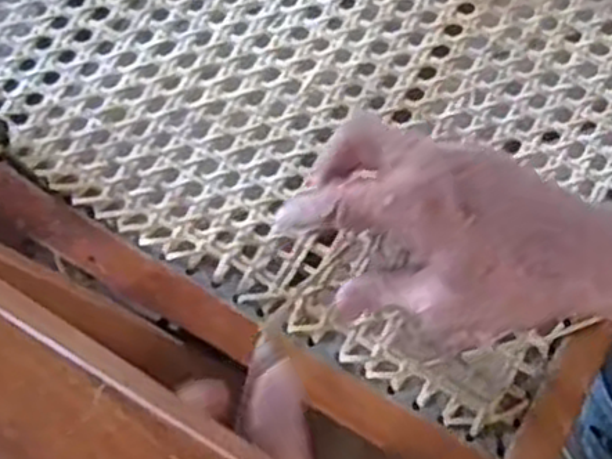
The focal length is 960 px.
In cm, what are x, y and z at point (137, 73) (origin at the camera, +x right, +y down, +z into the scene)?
(-9.3, -8.8, 54.4)

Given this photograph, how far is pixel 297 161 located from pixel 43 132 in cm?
14.0

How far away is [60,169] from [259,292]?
129 millimetres

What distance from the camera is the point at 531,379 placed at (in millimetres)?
490

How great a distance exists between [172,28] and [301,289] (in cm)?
16.6

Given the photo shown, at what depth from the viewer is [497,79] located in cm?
52.1

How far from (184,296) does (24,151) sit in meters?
0.12

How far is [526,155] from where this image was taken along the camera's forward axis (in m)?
0.51

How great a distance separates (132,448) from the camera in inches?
9.57

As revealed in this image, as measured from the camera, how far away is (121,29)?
0.55m

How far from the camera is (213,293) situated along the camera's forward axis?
0.52 metres

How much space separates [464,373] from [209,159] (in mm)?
177

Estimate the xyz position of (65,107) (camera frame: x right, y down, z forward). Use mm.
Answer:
(-131, -69, 547)

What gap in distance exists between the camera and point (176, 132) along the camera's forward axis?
0.54m

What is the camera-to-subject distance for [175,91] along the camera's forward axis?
54.0 centimetres

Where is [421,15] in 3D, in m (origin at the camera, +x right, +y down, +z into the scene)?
(0.066, -0.122, 0.535)

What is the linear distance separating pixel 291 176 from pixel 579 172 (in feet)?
0.51

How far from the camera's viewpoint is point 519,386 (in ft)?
1.61
